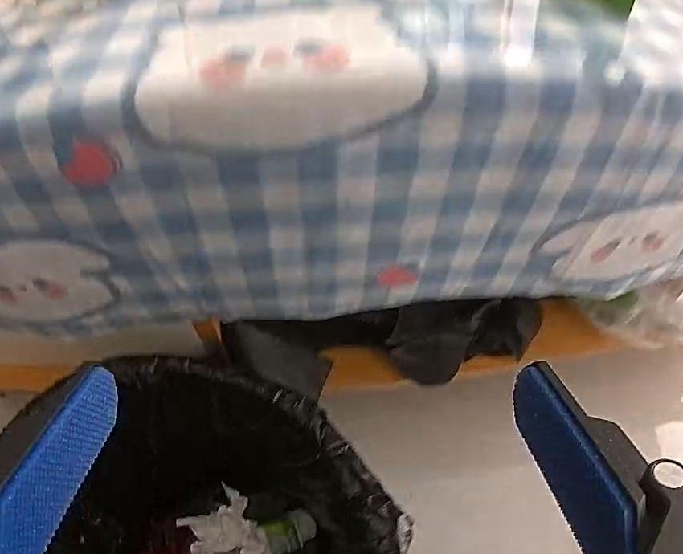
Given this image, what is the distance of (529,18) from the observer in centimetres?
17.7

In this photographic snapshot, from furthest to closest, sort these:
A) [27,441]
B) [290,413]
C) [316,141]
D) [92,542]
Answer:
[92,542], [290,413], [316,141], [27,441]

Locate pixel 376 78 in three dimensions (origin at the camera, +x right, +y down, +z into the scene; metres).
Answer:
(0.012, -0.065, 0.154)

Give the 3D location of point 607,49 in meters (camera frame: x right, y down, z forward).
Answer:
(0.111, -0.090, 0.167)

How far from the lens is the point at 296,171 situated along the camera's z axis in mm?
181

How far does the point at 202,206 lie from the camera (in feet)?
0.63

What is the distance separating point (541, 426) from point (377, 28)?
146mm

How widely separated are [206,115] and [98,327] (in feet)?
0.58

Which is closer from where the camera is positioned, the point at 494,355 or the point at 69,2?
the point at 69,2

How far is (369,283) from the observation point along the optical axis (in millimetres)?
257

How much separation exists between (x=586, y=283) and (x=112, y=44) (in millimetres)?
287

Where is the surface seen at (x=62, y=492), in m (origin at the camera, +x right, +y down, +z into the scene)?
(-0.052, 0.043, 0.077)

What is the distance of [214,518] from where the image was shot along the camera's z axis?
0.41m

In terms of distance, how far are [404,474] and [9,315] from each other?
0.43 m

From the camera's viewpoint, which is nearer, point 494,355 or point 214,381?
point 214,381

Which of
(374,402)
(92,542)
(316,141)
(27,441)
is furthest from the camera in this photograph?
(374,402)

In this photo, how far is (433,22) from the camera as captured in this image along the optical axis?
17.1 centimetres

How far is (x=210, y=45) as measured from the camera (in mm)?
162

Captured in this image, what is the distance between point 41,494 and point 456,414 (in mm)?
535

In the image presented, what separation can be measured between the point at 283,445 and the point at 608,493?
0.28 metres

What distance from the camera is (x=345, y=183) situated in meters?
0.19

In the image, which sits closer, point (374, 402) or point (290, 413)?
point (290, 413)

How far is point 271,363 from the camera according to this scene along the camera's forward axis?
1.234ft
